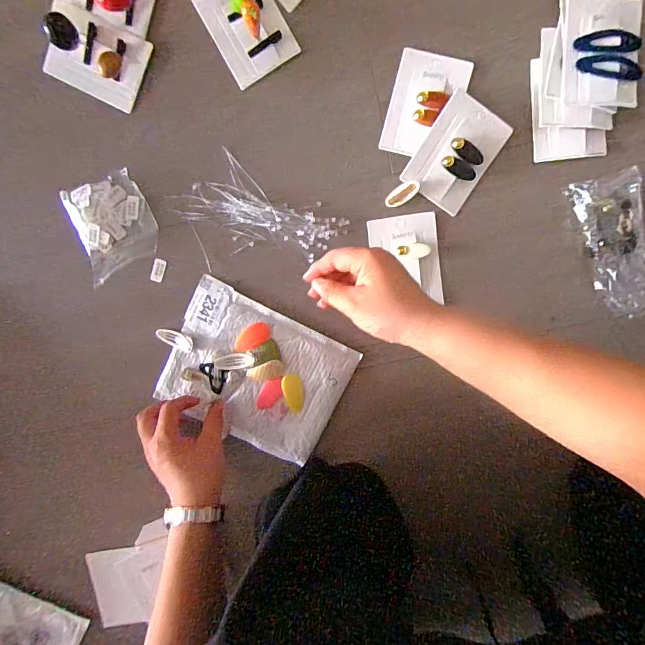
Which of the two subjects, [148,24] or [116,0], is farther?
[148,24]

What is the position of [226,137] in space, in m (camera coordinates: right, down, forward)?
(-0.106, -0.203, 0.428)

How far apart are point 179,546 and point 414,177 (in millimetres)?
429

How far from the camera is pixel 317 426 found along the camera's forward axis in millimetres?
449

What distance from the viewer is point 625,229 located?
1.310ft

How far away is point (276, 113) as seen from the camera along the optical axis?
422mm

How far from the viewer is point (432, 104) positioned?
40.4cm

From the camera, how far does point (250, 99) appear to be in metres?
0.423

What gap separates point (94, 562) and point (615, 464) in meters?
0.570

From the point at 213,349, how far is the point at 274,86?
296 millimetres

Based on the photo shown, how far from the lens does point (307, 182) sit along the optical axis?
42.4cm

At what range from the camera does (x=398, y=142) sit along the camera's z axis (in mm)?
412

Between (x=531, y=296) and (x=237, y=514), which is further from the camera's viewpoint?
(x=531, y=296)

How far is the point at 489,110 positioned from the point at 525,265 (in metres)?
0.167

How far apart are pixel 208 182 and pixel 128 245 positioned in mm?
114

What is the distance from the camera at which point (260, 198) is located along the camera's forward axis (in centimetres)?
42.6

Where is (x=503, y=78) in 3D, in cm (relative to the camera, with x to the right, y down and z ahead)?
(18.9, -25.5, 40.7)

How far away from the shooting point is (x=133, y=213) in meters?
0.435

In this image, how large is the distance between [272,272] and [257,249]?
0.031 m

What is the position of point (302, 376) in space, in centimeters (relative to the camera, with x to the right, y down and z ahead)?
(-2.3, 6.2, 44.4)

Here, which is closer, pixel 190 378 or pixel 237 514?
pixel 237 514
